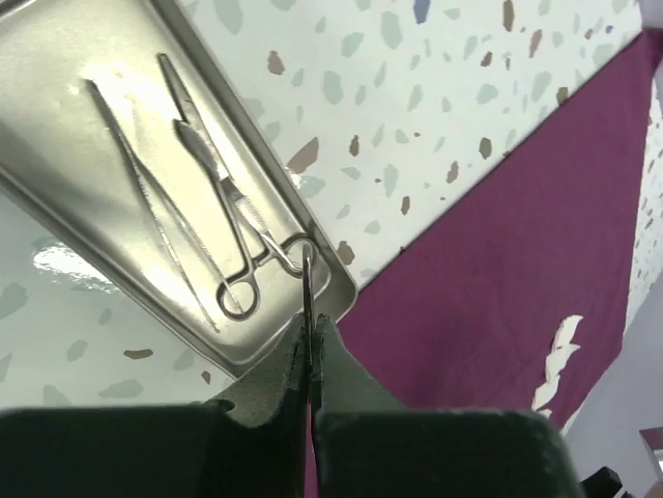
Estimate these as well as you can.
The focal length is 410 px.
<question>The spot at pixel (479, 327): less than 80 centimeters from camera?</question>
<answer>Yes</answer>
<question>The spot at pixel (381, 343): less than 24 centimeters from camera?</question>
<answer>No</answer>
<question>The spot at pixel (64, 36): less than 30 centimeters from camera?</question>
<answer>Yes</answer>
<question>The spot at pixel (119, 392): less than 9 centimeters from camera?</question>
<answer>No</answer>
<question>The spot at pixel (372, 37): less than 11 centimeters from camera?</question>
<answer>No</answer>
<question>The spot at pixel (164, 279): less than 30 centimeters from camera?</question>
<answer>Yes</answer>
